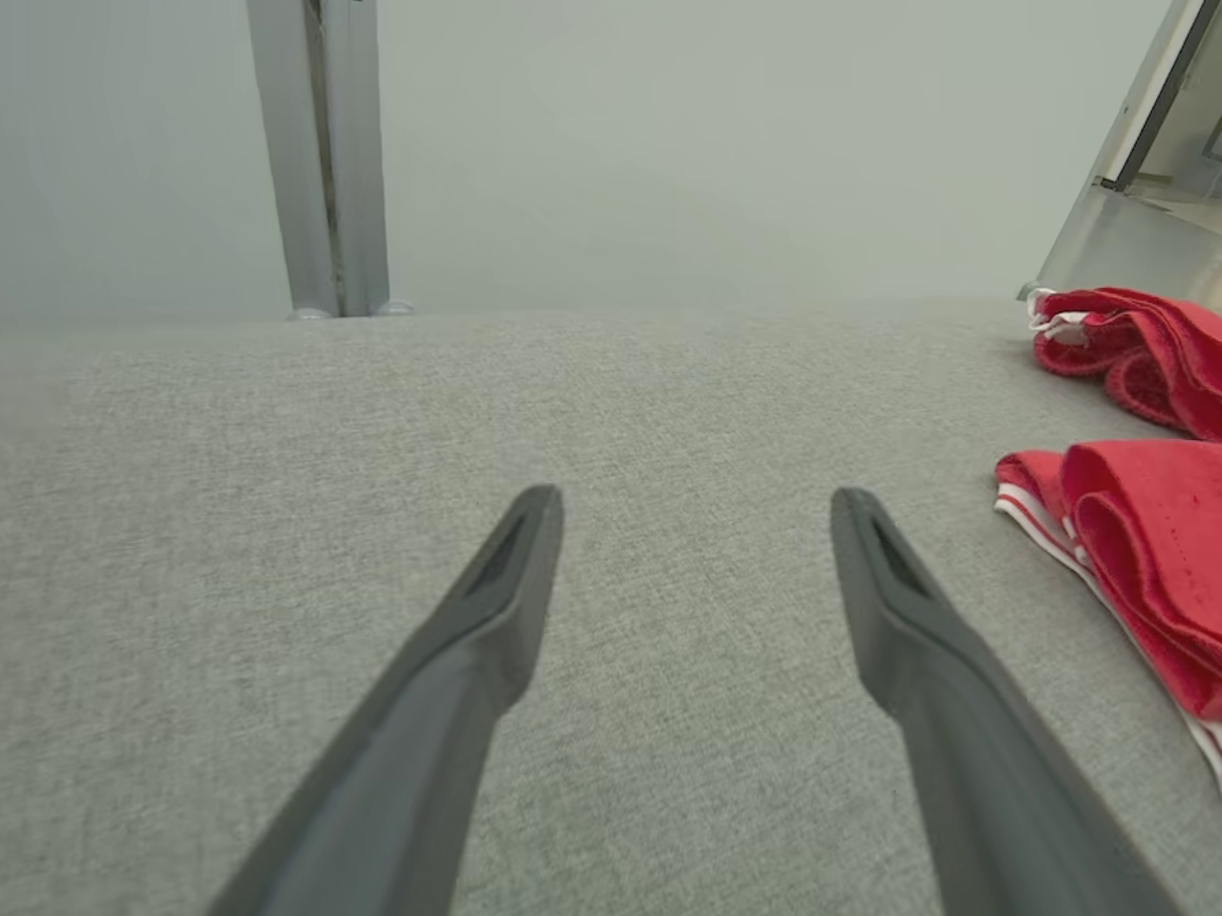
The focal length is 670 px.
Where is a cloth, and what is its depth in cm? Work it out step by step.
Pixel: (1197, 379)
Opposite edges: (1159, 423), (1214, 314)
Span in the image = sqrt((1214 - 1159)**2 + (423 - 314)**2) = 122 px
Real span ~ 5.9 cm
Depth = focal length * real span / span in the image = 670 * 5.9 / 122 = 32.4 cm
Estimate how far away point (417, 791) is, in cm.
6.2
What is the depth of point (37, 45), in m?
0.378
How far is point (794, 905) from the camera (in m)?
0.129
